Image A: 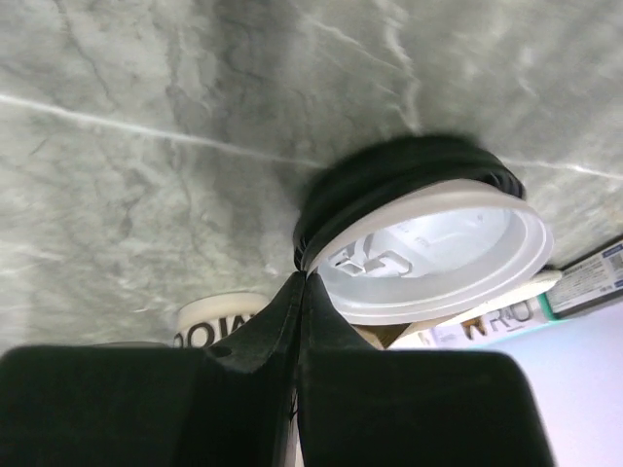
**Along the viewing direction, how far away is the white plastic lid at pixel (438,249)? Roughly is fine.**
~16 cm

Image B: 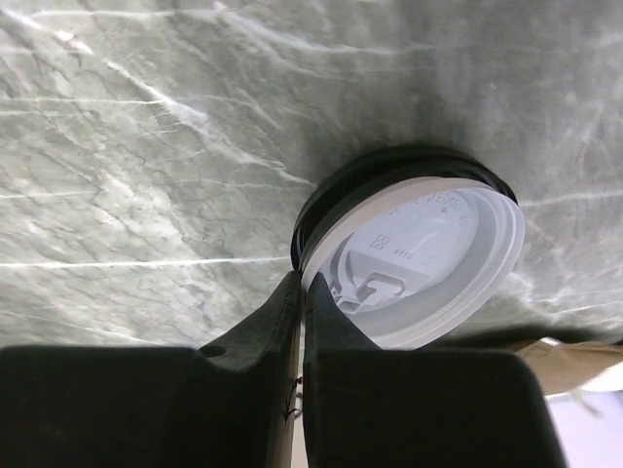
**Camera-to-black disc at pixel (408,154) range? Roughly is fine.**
~14 cm

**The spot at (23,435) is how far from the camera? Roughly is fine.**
~3 cm

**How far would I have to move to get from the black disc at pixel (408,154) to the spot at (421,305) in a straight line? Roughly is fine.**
~8 cm

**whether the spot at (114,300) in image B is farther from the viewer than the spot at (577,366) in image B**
No

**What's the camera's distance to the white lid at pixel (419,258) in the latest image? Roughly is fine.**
~17 cm

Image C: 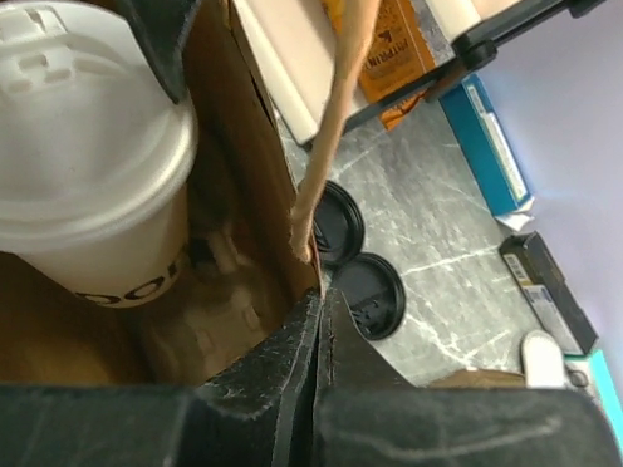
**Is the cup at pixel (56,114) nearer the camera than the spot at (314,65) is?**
Yes

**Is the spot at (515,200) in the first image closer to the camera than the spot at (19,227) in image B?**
Yes

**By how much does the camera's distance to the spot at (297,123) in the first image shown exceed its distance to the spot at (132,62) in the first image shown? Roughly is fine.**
~3 cm

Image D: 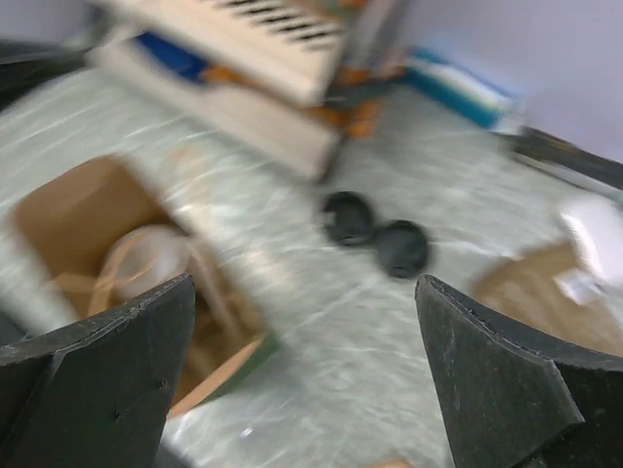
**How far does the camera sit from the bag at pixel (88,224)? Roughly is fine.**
~38 cm

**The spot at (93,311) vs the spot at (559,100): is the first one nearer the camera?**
Yes

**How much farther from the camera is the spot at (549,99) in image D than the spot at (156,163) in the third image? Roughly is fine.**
43 cm

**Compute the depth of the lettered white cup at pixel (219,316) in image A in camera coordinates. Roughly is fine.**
~23 cm

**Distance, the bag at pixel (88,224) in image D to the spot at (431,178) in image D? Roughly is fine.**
~49 cm

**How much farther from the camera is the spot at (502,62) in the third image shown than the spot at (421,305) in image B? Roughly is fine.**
45 cm

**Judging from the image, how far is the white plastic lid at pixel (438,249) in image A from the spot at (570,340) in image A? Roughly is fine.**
~38 cm

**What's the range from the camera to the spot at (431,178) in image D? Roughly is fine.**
~63 cm

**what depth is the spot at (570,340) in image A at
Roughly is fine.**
~44 cm

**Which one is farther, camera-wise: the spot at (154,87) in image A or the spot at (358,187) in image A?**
The spot at (358,187) in image A

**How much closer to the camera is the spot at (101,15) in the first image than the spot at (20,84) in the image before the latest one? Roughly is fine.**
8 cm

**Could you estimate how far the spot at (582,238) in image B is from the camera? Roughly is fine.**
~21 cm

